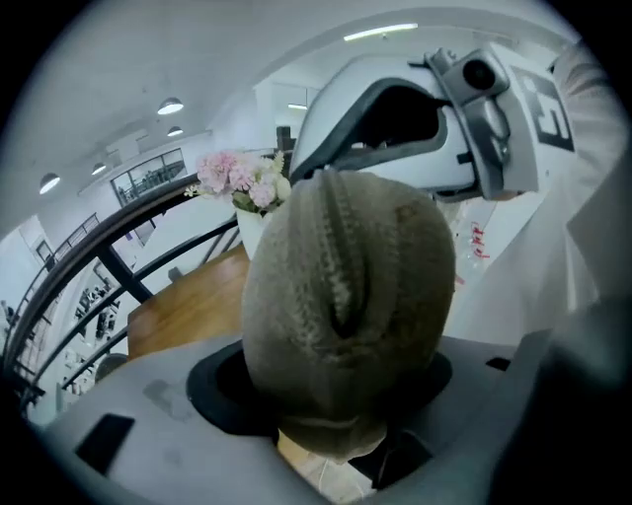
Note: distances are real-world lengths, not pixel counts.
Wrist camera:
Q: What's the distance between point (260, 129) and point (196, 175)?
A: 2.843 metres
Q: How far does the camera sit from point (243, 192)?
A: 0.236 metres
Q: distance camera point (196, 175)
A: 0.378 metres
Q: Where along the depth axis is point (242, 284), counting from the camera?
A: 0.405 metres
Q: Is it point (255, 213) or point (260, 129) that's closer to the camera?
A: point (255, 213)
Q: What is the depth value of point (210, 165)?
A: 0.203 metres
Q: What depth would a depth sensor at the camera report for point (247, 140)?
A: 2.609 metres
